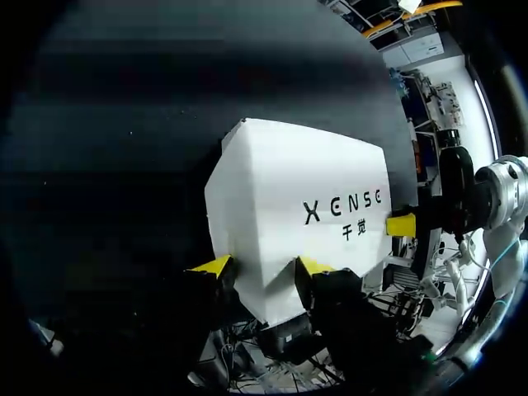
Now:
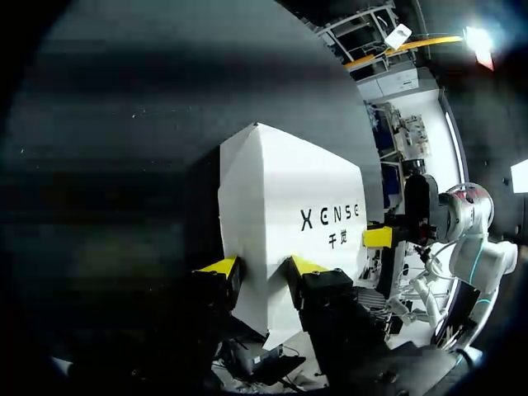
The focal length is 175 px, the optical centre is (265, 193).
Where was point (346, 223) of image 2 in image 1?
[365, 211]
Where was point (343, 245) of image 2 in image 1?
[361, 236]
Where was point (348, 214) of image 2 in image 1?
[367, 202]
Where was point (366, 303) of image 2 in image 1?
[401, 282]
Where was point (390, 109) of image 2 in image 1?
[419, 76]
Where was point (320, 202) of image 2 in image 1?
[330, 192]
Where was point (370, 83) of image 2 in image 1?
[394, 50]
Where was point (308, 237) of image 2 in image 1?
[315, 230]
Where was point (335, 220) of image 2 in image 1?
[350, 210]
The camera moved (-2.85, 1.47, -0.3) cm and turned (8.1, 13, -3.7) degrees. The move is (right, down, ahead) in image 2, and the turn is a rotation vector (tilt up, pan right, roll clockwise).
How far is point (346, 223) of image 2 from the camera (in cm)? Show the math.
Same point in image 1: (365, 211)
Lens distortion: too large to triangulate
Depth by eye ≈ 17.4 cm
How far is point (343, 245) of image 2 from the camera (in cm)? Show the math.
Same point in image 1: (361, 236)
Lens distortion: too large to triangulate
Depth by eye ≈ 16.5 cm
